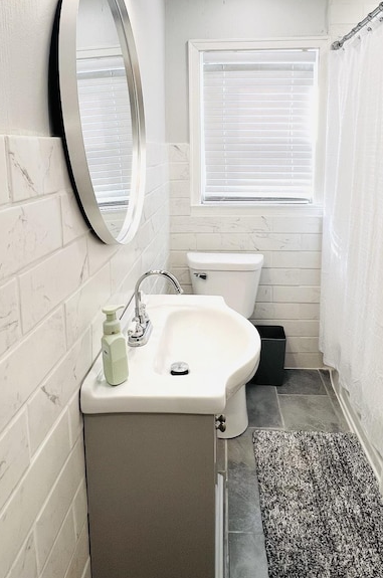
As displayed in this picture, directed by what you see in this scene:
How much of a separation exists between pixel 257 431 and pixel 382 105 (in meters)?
1.72

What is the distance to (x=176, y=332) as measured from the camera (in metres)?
1.54

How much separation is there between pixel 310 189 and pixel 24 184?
2.13m

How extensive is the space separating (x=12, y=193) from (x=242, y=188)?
2053mm

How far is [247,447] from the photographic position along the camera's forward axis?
7.22 ft

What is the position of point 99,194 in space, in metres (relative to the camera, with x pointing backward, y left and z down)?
(-1.04, 0.23, -0.25)

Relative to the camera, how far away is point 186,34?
2269mm

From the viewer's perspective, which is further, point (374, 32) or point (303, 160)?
point (303, 160)

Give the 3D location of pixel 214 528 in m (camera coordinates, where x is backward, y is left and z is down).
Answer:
(-1.14, -0.07, 0.58)

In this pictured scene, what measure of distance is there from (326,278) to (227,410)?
959 millimetres

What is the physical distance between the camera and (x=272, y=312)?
8.92 ft

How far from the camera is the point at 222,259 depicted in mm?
2432

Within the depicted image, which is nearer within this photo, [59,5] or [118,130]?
[59,5]

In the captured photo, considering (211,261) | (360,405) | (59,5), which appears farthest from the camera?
(211,261)

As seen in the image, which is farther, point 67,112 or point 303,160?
point 303,160

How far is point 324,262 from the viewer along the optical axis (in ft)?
8.21

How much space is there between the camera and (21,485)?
2.56 feet

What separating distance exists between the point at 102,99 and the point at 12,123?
0.48 metres

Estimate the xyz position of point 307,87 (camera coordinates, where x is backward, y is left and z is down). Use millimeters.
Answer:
(-2309, -712, -1240)

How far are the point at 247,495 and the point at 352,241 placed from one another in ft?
4.06

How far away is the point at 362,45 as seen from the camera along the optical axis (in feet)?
5.62

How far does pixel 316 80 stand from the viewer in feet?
7.47

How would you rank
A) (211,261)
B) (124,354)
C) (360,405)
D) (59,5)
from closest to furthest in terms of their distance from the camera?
(59,5) < (124,354) < (360,405) < (211,261)
